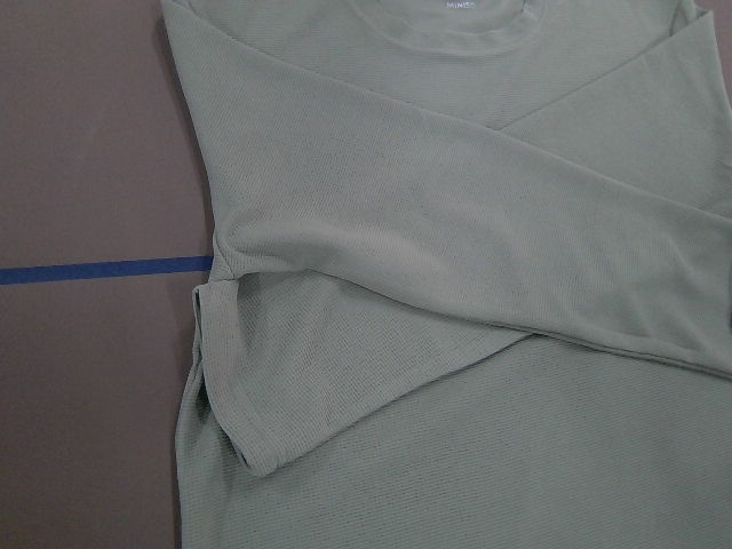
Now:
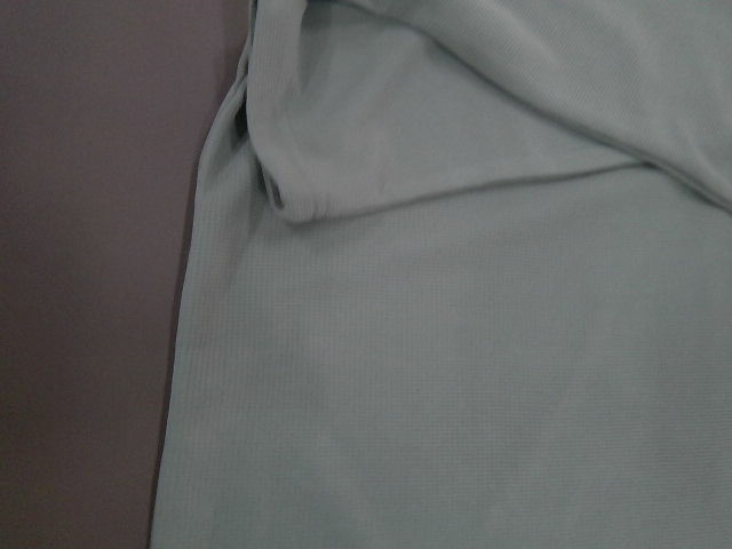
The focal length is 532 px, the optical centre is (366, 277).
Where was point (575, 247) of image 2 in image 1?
[496, 422]
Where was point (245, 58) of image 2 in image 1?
[197, 346]
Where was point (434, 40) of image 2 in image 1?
[345, 279]
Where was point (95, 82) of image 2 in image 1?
[75, 395]
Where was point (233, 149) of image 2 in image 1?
[202, 420]
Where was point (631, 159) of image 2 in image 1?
[523, 334]
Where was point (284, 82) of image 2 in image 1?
[232, 356]
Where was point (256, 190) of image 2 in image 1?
[227, 452]
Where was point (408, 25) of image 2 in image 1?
[322, 272]
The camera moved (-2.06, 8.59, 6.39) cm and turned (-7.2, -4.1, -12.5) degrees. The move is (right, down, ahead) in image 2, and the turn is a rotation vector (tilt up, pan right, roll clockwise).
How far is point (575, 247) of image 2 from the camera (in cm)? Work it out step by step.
In image 1: (496, 422)
Lens distortion: small
Corrected for the turn = (496, 422) rotated by (7.2, 4.1, 12.5) degrees = (505, 383)
Parallax in y = 383 - 247 = 136 px
Pixels from centre = 383 - 277 = 106 px
Depth = (focal length * move down - pixels from centre * move ahead) / parallax = (532 * 8.59 - 106 * 6.39) / 136 = (4569.88 - 677.34) / 136 = 3892.54 / 136 = 28.6 cm
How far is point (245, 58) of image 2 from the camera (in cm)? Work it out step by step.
In image 1: (197, 346)
Lens distortion: small
Corrected for the turn = (197, 346) rotated by (7.2, 4.1, 12.5) degrees = (235, 245)
Parallax in y = 245 - 58 = 187 px
Pixels from centre = 245 - 277 = -32 px
Depth = (focal length * move down - pixels from centre * move ahead) / parallax = (532 * 8.59 - (-32) * 6.39) / 187 = (4569.88 - (-204.48)) / 187 = 4774.36 / 187 = 25.5 cm
